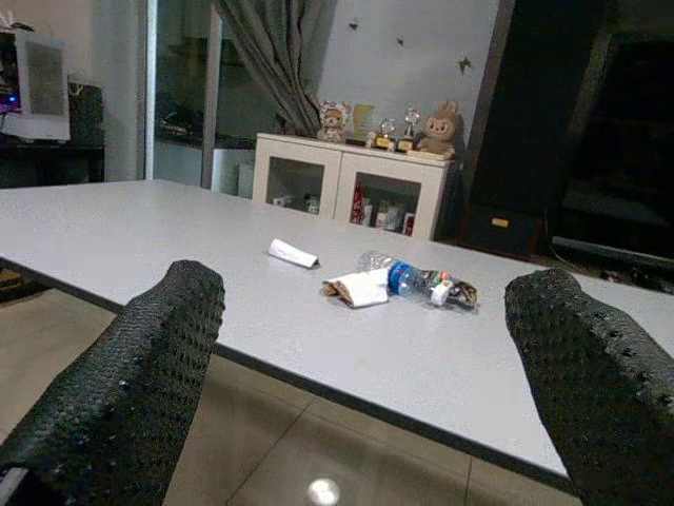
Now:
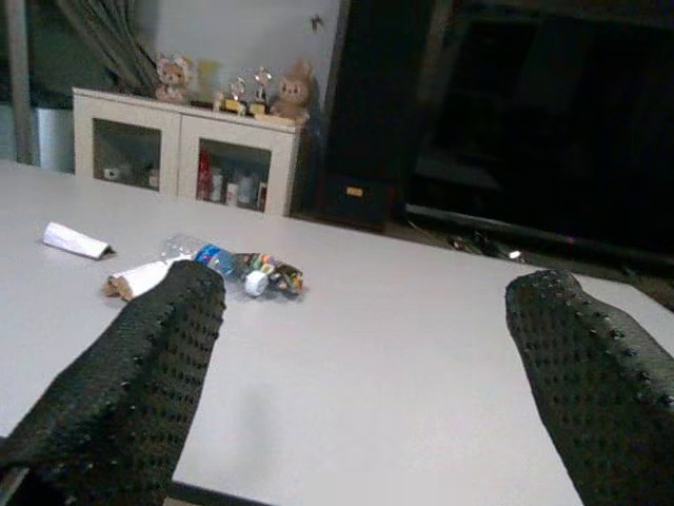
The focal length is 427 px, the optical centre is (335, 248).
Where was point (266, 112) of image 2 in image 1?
[414, 148]
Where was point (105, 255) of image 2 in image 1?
[314, 266]
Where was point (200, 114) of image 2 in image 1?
[359, 151]
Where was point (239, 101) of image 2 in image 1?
[389, 139]
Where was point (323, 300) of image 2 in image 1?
[497, 315]
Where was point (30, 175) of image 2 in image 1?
[235, 203]
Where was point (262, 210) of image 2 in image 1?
[408, 237]
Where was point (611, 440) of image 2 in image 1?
on the gripper
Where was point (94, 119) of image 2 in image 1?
[271, 157]
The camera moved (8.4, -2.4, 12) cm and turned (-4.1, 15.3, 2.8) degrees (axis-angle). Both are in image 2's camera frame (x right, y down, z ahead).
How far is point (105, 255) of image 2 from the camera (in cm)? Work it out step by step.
Match in image 1: (314, 266)
Lens distortion: small
Corrected for the turn = (314, 266) rotated by (4.1, -15.3, -2.8) degrees = (196, 239)
Parallax in x = 196 - 105 = 91 px
Pixels from centre = 196 - 335 = -139 px
Depth = (focal length * move right - pixels from centre * move ahead) / parallax = (427 * 8.4 - (-139) * 12) / 91 = (3586.8 - (-1668)) / 91 = 5254.8 / 91 = 57.7 cm
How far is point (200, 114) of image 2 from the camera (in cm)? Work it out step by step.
Match in image 1: (359, 151)
Lens distortion: small
Corrected for the turn = (359, 151) rotated by (4.1, -15.3, -2.8) degrees = (237, 117)
Parallax in x = 237 - 200 = 37 px
Pixels from centre = 237 - 335 = -98 px
Depth = (focal length * move right - pixels from centre * move ahead) / parallax = (427 * 8.4 - (-98) * 12) / 37 = (3586.8 - (-1176)) / 37 = 4762.8 / 37 = 128.7 cm
